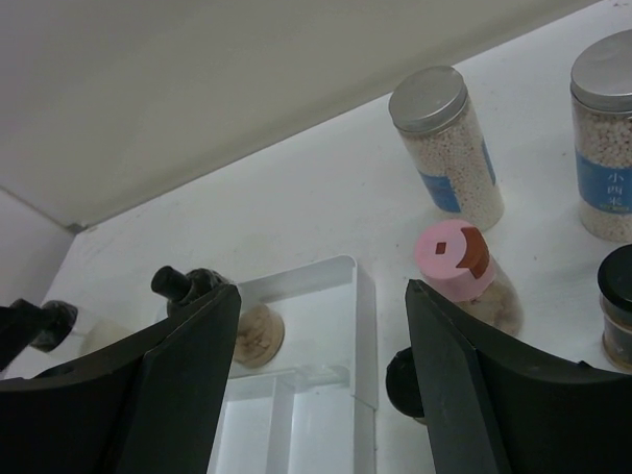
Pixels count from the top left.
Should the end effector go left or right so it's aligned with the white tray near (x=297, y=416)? Left, that's it.
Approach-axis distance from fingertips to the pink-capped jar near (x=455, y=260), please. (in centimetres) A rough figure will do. It's 7 centimetres.
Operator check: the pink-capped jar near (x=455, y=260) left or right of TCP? The pink-capped jar near (x=455, y=260)? right.
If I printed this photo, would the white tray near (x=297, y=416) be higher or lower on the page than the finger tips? The white tray near (x=297, y=416) is lower in the photo.
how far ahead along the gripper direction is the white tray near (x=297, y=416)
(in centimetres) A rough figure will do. Looks like 3 centimetres.
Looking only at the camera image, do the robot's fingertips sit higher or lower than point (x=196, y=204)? In the camera image, the robot's fingertips appear lower than point (x=196, y=204).
